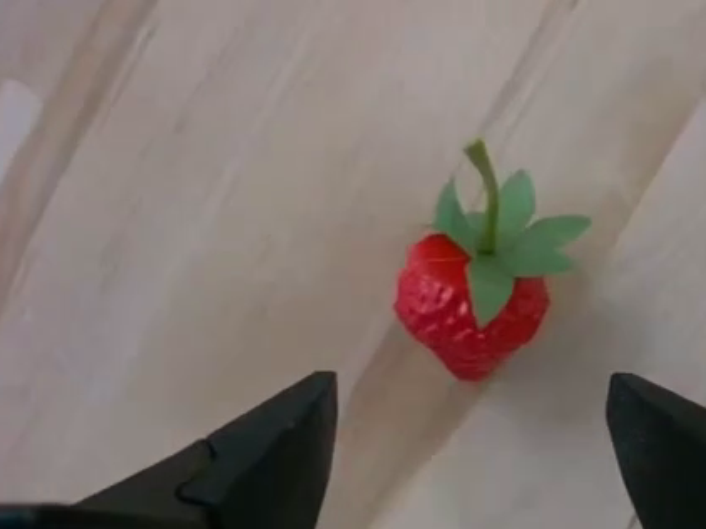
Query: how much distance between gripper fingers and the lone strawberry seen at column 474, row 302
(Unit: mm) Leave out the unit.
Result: 24
